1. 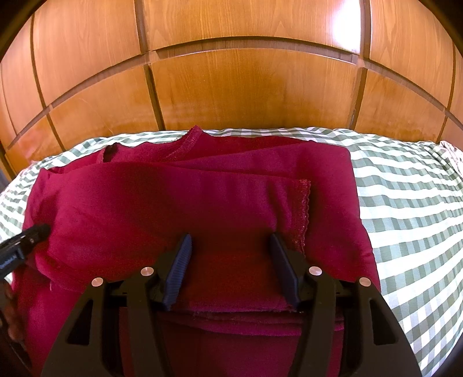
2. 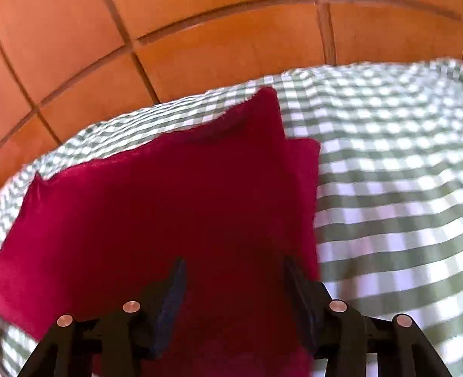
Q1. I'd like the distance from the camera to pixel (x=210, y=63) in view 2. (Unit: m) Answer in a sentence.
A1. The depth is 0.43 meters.

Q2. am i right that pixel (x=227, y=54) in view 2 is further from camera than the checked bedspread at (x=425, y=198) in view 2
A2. Yes

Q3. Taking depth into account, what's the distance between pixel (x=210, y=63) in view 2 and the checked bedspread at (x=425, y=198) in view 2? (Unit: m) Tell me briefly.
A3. Around 0.43 meters, point to point.

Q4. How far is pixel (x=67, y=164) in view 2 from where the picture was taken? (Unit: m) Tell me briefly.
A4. Looks like 0.42 meters.

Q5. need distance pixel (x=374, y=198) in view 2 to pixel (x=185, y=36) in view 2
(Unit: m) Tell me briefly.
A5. 0.43 meters

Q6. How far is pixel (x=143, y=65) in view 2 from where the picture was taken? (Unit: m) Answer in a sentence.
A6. I'd estimate 0.43 meters.

